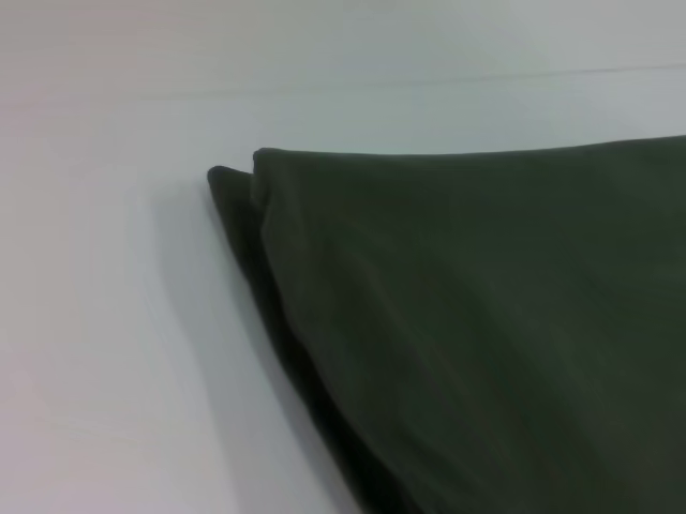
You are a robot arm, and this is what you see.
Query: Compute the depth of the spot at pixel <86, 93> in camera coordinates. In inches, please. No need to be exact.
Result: It's roughly 13in from the lens.
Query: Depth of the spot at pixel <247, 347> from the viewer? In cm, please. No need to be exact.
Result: 25cm, roughly.
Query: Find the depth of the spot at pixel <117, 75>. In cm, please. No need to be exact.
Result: Looks like 36cm.
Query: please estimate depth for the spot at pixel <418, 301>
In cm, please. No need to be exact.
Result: Roughly 29cm from the viewpoint.
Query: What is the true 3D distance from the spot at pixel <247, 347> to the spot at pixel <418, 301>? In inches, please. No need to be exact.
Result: Around 3in, point to point.
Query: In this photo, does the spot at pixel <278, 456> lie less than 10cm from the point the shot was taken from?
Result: No
